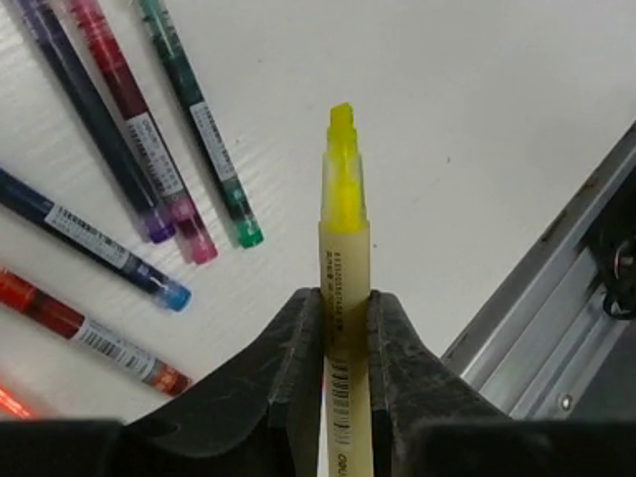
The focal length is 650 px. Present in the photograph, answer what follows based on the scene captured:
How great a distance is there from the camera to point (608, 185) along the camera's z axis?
394mm

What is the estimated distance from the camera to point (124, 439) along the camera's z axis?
0.136ft

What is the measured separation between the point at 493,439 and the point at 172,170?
0.215m

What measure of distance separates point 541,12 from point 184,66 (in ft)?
0.736

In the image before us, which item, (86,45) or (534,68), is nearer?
(86,45)

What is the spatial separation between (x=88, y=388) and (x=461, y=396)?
18.1 cm

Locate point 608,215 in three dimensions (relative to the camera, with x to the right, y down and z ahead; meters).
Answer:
(0.183, -0.015, 0.393)

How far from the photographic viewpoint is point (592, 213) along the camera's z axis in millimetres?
388

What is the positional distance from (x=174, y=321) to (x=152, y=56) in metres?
0.097

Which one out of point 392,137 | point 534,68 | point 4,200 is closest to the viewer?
point 4,200

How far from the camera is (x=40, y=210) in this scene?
0.700ft

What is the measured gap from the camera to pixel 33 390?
222 mm

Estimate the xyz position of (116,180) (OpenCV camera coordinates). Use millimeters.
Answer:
(-70, -20, 233)

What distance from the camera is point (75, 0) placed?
0.220m

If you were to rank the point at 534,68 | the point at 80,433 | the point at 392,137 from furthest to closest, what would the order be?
the point at 534,68
the point at 392,137
the point at 80,433

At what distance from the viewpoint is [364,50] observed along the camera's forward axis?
0.954 ft

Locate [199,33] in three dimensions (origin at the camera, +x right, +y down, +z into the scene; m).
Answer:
(-0.045, -0.078, 0.248)

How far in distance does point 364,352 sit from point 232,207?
0.122 meters

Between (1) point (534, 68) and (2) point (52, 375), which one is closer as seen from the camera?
(2) point (52, 375)

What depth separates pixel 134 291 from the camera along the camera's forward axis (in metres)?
0.239

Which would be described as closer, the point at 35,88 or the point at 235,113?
the point at 35,88

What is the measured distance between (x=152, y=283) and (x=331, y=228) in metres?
0.125

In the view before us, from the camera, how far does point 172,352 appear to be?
0.814ft
